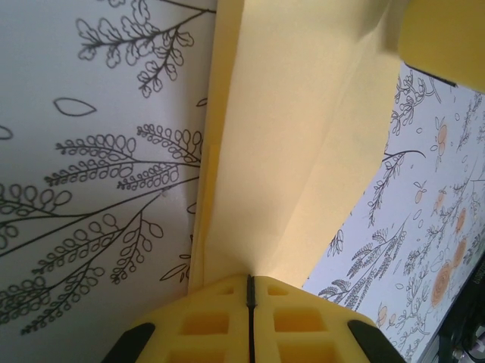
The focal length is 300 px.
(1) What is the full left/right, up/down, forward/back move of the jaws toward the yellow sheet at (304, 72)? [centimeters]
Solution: 1.6 centimetres to the right / 6.3 centimetres up / 2.4 centimetres forward.
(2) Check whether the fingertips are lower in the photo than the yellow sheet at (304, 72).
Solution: Yes.
